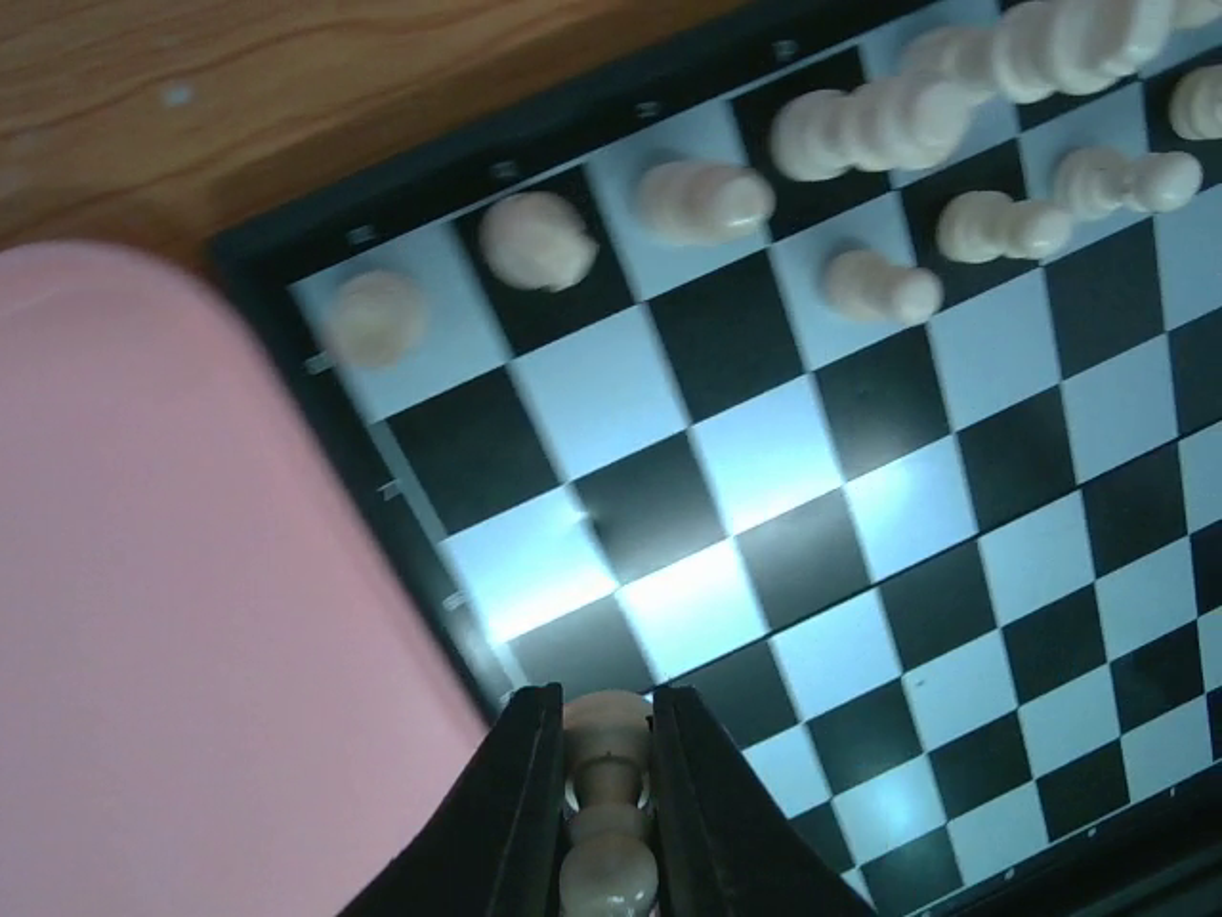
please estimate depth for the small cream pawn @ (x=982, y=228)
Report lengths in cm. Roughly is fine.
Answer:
About 16 centimeters.
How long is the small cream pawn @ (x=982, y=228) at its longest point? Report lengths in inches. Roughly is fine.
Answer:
About 1 inch.
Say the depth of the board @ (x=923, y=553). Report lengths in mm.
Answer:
About 199 millimeters.
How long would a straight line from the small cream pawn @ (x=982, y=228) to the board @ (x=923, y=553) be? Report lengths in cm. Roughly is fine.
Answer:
About 8 centimeters.
